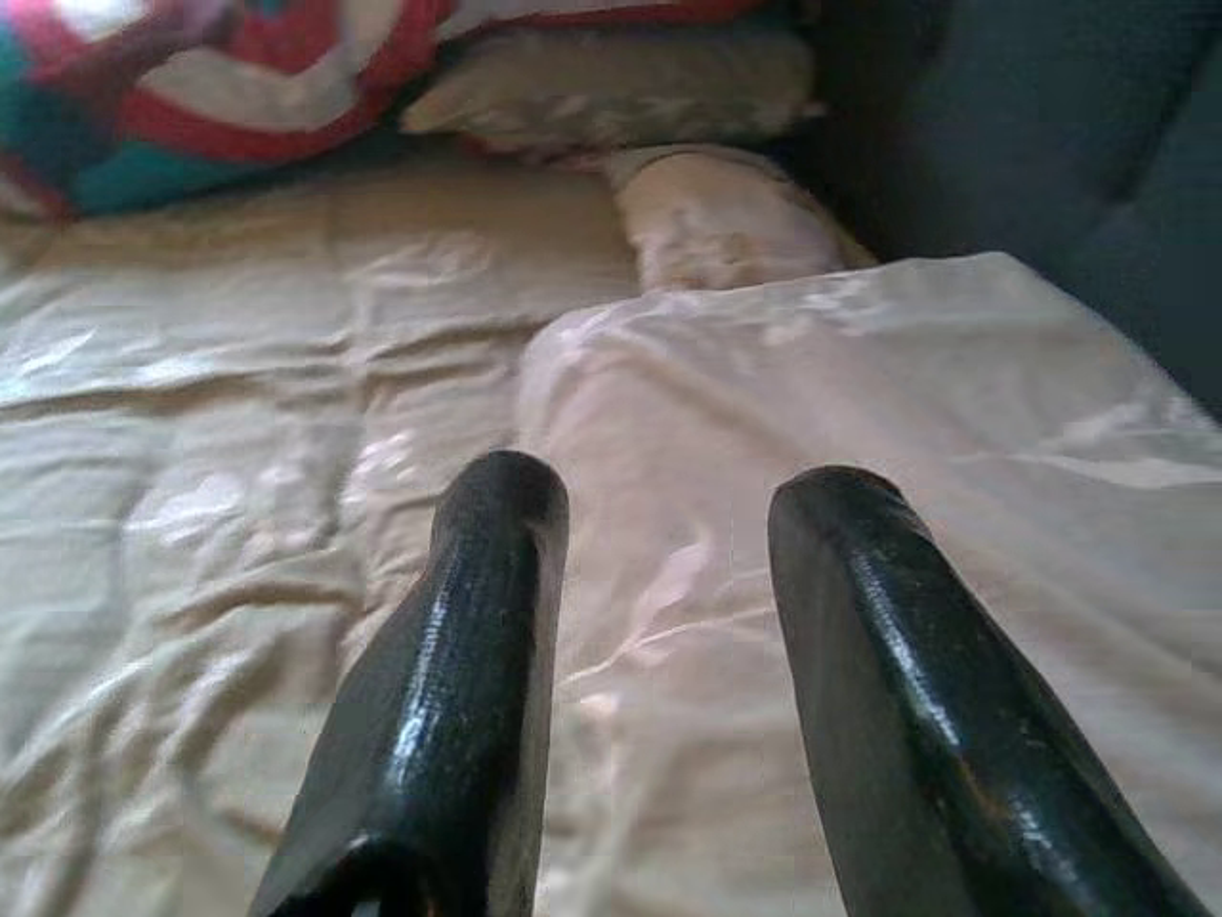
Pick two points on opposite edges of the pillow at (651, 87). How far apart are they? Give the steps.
Actual size ≈ 40.9 cm
Opposite edges: (425, 95), (811, 82)
Apparent size = √((811 - 425)² + (95 - 82)²) = 386 px
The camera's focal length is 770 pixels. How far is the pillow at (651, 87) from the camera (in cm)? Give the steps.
Distance from the camera = focal length × actual size / apparent size = 770 × 40.9 / 386 = 81.6 cm
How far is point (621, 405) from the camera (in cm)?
42.8
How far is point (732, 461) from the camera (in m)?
0.39
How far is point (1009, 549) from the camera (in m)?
0.35
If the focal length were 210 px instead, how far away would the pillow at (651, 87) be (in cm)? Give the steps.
Distance from the camera = focal length × actual size / apparent size = 210 × 40.9 / 386 = 22.3 cm
